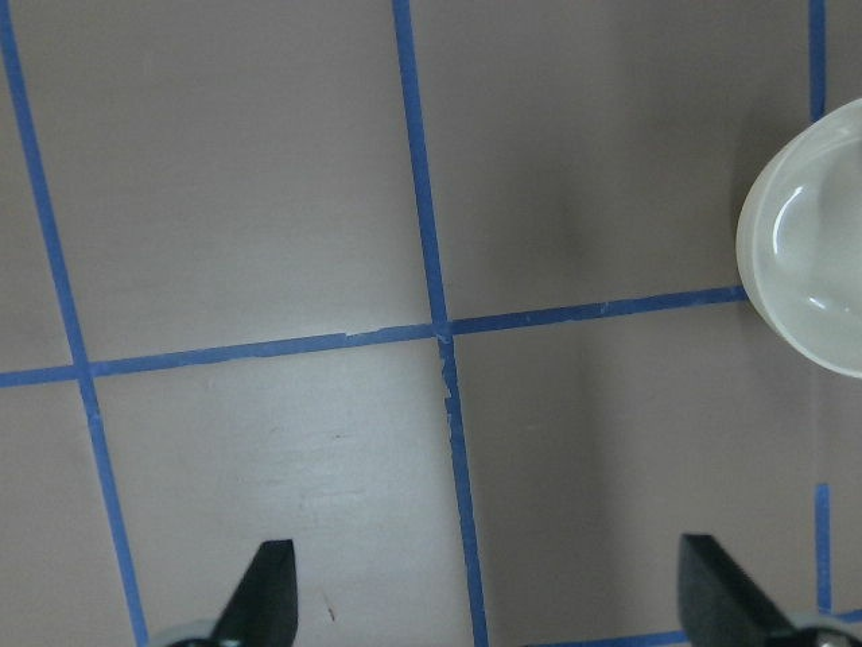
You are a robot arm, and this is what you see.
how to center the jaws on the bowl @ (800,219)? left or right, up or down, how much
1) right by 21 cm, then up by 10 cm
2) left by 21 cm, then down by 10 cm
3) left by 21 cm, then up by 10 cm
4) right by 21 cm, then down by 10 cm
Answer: 1
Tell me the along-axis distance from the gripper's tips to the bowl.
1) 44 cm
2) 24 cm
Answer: 2
